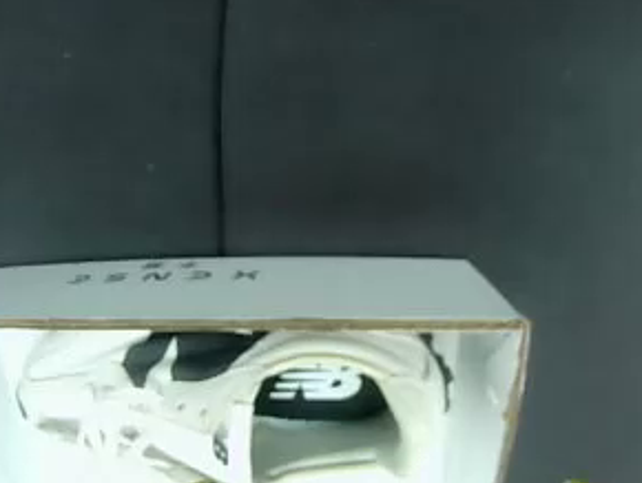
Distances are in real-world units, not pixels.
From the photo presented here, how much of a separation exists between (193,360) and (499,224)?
0.20 meters

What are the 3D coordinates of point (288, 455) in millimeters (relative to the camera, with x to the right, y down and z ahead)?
(-20, 116, 238)

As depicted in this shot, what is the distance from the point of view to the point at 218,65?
270 millimetres

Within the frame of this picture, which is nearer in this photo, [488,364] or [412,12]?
[488,364]

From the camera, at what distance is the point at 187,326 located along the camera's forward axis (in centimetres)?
20.0

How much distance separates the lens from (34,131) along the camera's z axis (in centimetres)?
28.0

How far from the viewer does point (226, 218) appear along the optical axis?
0.29m

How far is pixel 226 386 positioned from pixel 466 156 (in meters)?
0.19

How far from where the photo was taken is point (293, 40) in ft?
0.87

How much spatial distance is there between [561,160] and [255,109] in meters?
0.20

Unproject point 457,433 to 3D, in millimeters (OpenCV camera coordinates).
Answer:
(90, 128, 286)

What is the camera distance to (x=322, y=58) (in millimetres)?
268

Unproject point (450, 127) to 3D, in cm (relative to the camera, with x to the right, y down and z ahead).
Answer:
(7.7, -7.2, 27.4)

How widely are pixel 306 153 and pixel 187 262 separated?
0.323ft

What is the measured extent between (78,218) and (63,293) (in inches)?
2.64

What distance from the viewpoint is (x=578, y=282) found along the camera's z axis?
292 millimetres

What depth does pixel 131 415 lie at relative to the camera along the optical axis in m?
0.22

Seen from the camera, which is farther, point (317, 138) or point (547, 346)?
point (547, 346)

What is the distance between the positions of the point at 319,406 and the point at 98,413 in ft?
0.43

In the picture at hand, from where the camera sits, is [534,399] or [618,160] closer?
[618,160]

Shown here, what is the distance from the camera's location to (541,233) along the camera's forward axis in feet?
0.94

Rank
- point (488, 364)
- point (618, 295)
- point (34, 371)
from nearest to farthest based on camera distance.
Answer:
point (488, 364) → point (34, 371) → point (618, 295)

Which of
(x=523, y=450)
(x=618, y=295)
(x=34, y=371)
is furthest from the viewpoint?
(x=523, y=450)
